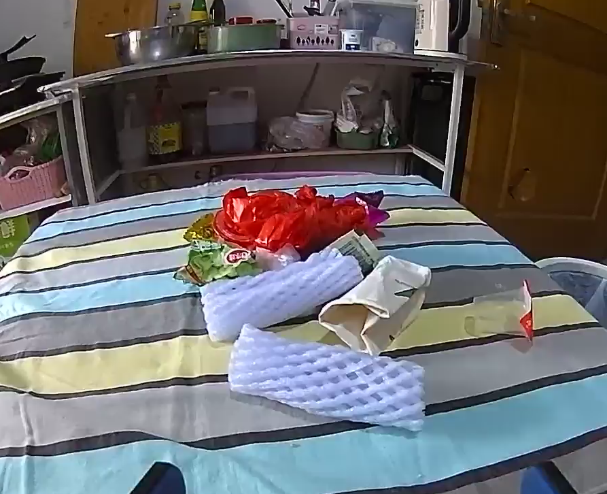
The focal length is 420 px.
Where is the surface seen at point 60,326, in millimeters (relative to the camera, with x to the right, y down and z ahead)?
(-205, 54, 304)

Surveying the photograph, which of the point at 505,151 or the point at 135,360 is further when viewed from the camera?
the point at 505,151

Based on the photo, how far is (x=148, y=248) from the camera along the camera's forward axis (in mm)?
432

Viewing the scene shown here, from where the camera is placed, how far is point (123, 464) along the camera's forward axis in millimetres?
182

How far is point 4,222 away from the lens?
1021 millimetres

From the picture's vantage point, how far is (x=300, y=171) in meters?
1.407

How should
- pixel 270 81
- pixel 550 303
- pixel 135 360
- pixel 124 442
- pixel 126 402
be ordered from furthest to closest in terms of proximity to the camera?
pixel 270 81 > pixel 550 303 > pixel 135 360 > pixel 126 402 > pixel 124 442

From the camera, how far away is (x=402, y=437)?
0.647ft

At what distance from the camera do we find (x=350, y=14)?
1141 mm

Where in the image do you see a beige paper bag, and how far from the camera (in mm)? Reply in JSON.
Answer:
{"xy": [376, 302], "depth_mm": 244}

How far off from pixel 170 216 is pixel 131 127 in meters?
0.876

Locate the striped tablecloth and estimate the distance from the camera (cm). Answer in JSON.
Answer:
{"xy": [84, 368], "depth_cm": 25.7}

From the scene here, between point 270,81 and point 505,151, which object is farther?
point 270,81

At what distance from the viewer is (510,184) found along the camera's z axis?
51.90 inches

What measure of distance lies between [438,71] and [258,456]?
60.49 inches

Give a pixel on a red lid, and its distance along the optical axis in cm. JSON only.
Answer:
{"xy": [528, 321], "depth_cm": 25.0}

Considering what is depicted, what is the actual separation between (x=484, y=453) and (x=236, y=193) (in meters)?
0.266

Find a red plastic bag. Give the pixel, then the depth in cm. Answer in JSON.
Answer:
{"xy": [283, 217], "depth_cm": 32.6}

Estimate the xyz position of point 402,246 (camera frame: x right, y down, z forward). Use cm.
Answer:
(9.9, -0.2, 41.2)

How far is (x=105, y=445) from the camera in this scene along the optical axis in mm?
193
